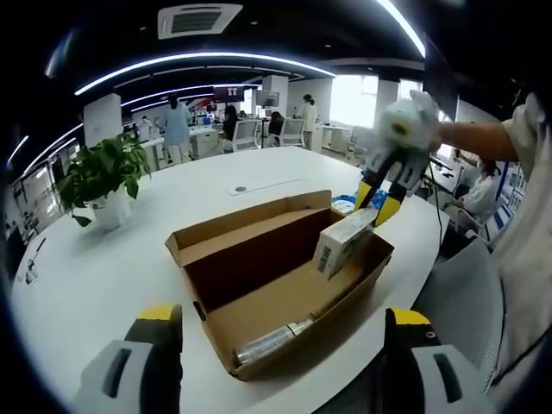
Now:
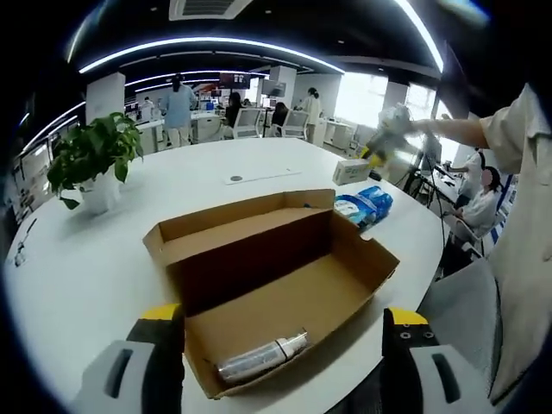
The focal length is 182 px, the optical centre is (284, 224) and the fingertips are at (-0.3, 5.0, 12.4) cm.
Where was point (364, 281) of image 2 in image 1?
[364, 270]
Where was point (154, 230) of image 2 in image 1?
[171, 239]
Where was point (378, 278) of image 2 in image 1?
[376, 265]
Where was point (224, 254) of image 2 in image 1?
[233, 255]
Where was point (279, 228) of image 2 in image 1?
[282, 227]
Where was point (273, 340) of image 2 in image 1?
[285, 325]
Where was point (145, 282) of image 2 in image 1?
[164, 286]
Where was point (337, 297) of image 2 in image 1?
[340, 284]
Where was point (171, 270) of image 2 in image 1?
[188, 270]
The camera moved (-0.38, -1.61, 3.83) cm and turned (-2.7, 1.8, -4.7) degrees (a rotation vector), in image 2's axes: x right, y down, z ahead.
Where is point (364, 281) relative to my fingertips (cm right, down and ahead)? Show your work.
Same point in image 1: (364, 270)
Lens distortion: too large to triangulate
Estimated depth ≈ 29.7 cm
Right of the camera ≈ 14.5 cm
Down from the camera ≈ 10.3 cm
Offset = (right, down, depth) − fingertips = (14.5, 10.3, 29.7) − (-0.3, 5.0, 12.4) = (14.8, 5.3, 17.3) cm
Would the fingertips close on that exact spot? no
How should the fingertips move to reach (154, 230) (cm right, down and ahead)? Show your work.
Same point in image 1: (171, 239)
Lens distortion: too large to triangulate
Estimated depth ≈ 25.0 cm
Right of the camera ≈ -21.9 cm
Down from the camera ≈ 1.0 cm
Offset = (right, down, depth) − fingertips = (-21.9, 1.0, 25.0) − (-0.3, 5.0, 12.4) = (-21.6, -4.0, 12.6) cm
Would the fingertips close on that exact spot? no
